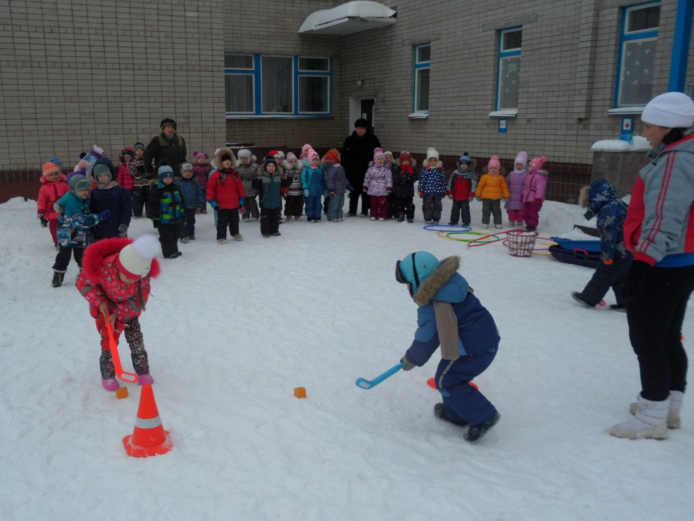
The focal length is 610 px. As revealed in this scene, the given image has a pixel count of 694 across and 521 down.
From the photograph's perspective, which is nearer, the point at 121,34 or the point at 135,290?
the point at 135,290

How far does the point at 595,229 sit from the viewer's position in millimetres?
8694

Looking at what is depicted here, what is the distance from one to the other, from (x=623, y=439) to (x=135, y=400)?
2.96m

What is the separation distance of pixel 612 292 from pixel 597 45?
617 centimetres

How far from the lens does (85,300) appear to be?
19.8ft

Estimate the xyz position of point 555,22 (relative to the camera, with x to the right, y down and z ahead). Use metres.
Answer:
(3.93, -4.47, 11.51)

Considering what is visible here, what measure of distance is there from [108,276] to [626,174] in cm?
739

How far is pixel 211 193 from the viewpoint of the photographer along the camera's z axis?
28.7ft

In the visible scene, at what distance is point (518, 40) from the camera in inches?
499

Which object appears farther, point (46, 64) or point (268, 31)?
point (268, 31)

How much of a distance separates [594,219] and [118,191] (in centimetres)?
644

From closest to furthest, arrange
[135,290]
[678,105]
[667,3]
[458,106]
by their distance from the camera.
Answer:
[678,105] < [135,290] < [667,3] < [458,106]

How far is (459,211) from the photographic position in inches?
435

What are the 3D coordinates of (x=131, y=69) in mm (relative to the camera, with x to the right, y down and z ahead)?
(-4113, -3629, 11521)

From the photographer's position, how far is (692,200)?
3.03 m

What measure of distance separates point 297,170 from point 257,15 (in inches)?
321

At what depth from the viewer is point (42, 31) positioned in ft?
35.4

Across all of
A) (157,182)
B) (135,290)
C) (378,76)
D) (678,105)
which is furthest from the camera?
(378,76)

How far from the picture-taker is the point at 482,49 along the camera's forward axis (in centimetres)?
1325

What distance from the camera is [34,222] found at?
9683 millimetres

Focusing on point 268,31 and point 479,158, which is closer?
point 479,158

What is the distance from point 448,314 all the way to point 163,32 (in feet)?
34.0

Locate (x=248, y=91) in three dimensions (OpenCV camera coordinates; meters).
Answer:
(-2.81, -4.78, 17.23)
